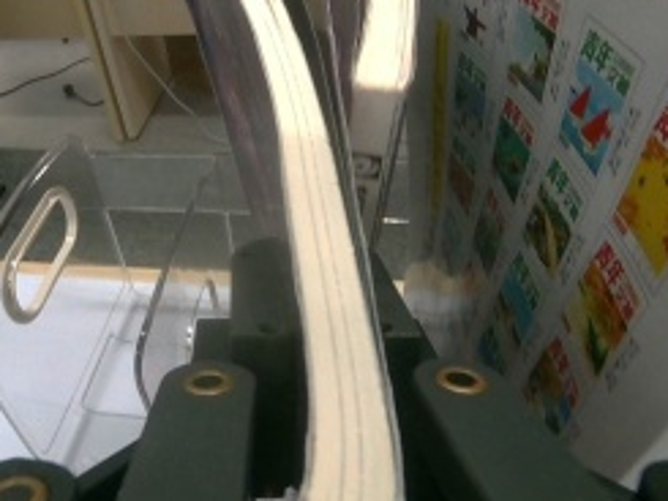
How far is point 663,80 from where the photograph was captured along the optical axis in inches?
4.85

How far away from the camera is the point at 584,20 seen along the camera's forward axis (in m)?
0.145

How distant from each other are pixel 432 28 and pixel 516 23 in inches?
2.04

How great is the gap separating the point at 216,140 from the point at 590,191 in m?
1.671

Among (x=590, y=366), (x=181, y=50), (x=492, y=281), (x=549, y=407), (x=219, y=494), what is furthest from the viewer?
(x=181, y=50)

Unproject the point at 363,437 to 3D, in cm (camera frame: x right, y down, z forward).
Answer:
(0.3, 1.9, 6.3)

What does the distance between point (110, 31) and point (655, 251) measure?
1644 millimetres

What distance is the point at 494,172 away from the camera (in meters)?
0.210

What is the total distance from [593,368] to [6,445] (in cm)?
32.4

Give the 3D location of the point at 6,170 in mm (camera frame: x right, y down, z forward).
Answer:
(-962, -238, 1621)

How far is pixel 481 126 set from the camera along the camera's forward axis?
21.2 cm

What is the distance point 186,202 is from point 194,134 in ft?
4.881

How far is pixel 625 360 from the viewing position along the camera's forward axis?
14.0cm

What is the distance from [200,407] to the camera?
6.5cm

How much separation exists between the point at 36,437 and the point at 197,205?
150 mm

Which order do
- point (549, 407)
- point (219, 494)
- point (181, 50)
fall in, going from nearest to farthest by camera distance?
1. point (219, 494)
2. point (549, 407)
3. point (181, 50)

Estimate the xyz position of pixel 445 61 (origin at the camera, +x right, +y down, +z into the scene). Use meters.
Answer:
(0.039, -0.068, 0.220)

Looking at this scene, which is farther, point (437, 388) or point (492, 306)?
point (492, 306)

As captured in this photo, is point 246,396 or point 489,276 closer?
point 246,396

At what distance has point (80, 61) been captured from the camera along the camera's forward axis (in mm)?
2090

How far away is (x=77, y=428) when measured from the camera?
335mm

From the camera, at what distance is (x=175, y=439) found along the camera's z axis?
0.059 meters

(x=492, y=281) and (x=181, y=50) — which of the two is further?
(x=181, y=50)
